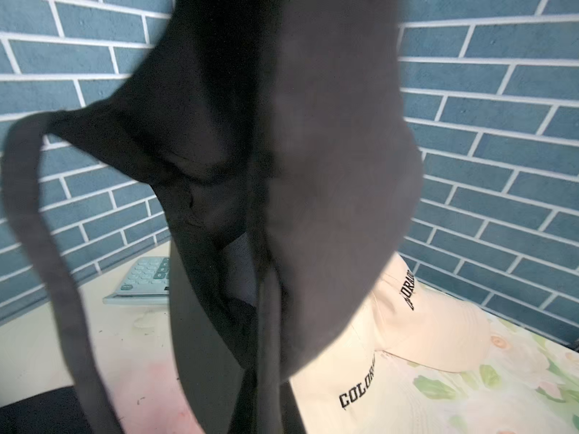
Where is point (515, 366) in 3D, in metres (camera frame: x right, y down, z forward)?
(0.322, 0.202, 0.376)

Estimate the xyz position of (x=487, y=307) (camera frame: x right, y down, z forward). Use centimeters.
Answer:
(38.3, 16.7, 51.2)

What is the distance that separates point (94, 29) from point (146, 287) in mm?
372

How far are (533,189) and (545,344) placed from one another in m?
0.229

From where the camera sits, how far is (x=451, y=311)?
0.438 metres

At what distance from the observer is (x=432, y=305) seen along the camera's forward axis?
441mm

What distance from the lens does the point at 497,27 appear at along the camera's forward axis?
38.6 cm

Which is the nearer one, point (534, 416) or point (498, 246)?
point (534, 416)

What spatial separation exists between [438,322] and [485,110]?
31.7cm

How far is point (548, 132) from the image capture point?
39.4 cm

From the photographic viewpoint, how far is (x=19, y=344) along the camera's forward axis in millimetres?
280

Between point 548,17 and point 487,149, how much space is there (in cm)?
15.1

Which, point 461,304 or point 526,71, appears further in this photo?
point 461,304

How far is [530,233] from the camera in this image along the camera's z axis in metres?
0.441

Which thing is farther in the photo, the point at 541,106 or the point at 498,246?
the point at 498,246

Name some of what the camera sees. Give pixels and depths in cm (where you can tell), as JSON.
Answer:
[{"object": "dark grey cloth baseball cap", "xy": [317, 169]}, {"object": "pale green plastic calculator", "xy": [144, 277], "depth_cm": 38.5}]

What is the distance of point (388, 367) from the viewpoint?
0.340m

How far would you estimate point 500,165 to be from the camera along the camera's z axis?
0.432 meters
